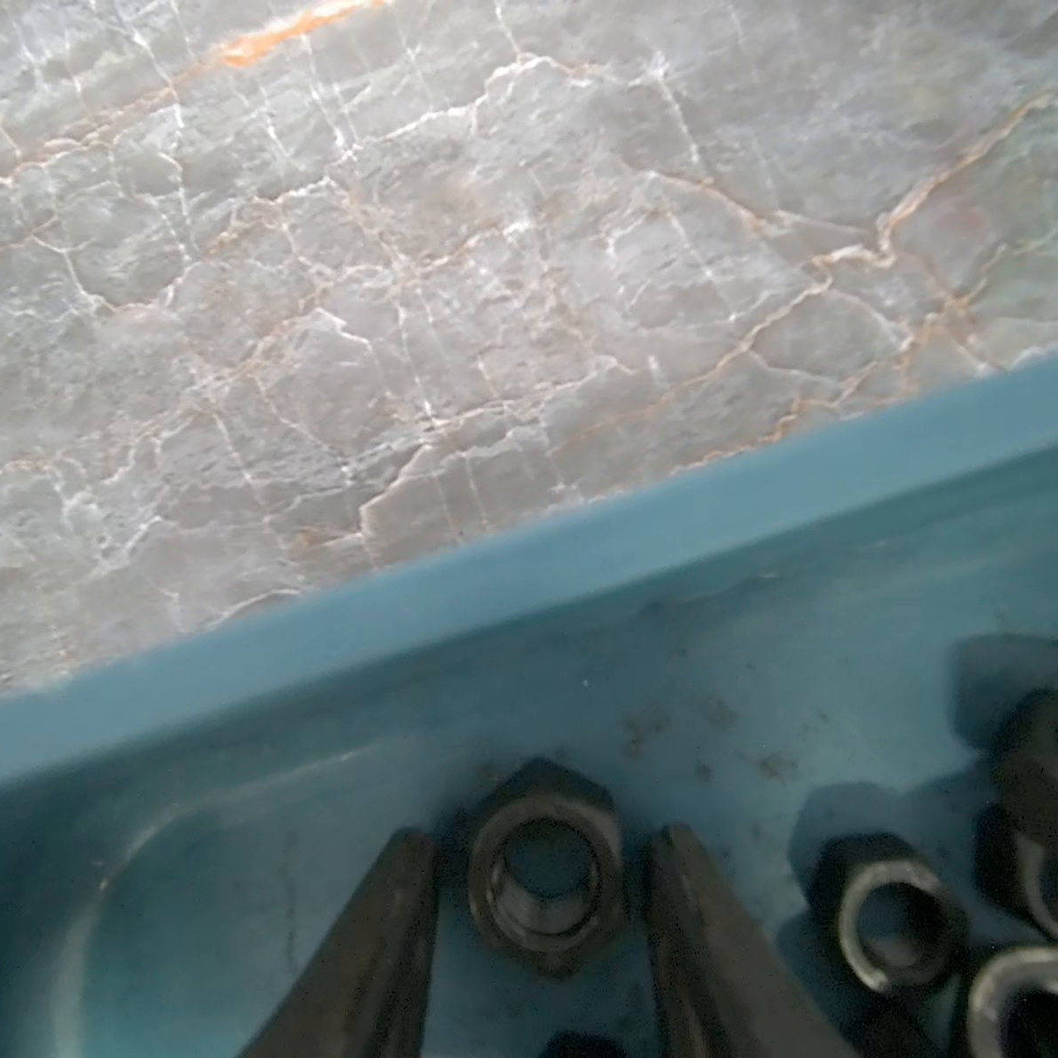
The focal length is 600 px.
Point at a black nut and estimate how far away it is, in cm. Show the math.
Position in the image: (874, 875)
Endpoints: (835, 950), (936, 873)
Size in pixels = √((936 - 835)² + (950 - 873)²) = 127 px
True size ≈ 1.8 cm
Depth = focal length × true size / size in pixels = 600 × 1.8 / 127 = 8.5 cm
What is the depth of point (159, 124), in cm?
12.2
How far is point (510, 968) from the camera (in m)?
0.097
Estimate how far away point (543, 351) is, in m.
0.111
